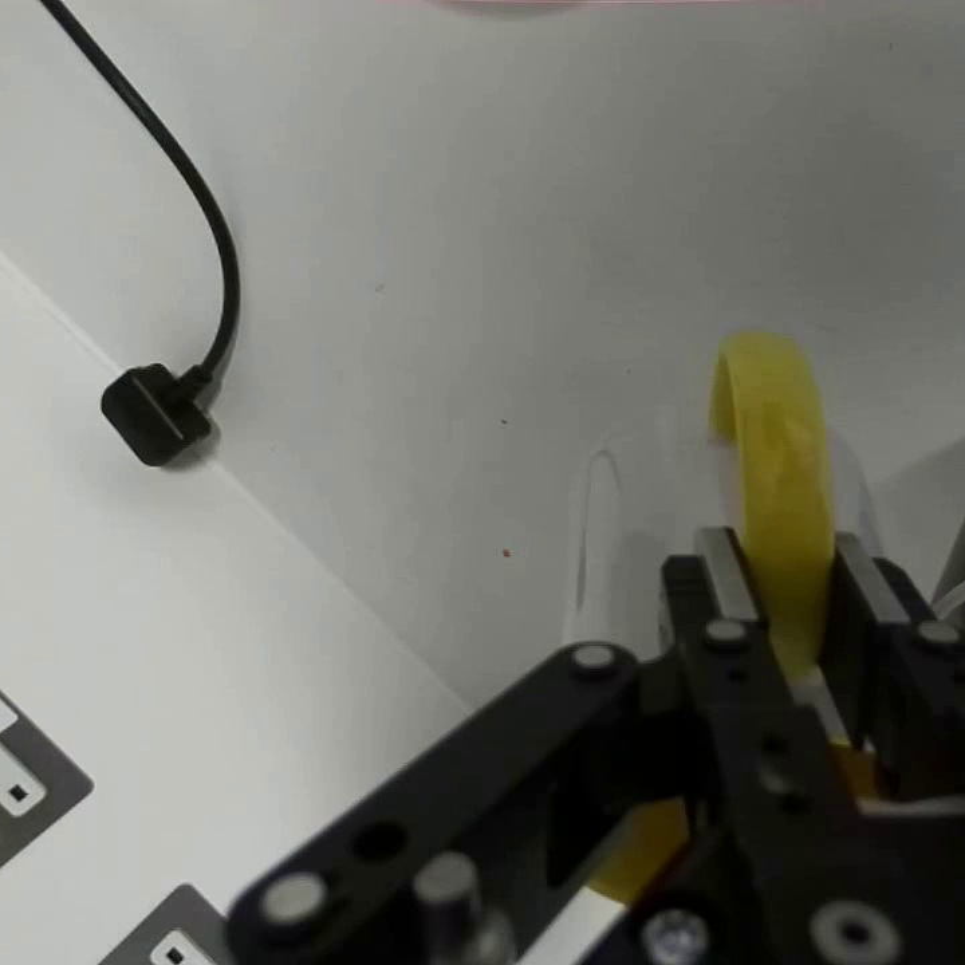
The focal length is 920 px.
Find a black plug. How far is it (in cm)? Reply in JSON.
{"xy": [149, 406], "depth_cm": 48.3}
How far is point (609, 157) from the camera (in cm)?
32.0
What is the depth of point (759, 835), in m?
0.082
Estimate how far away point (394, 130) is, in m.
0.360
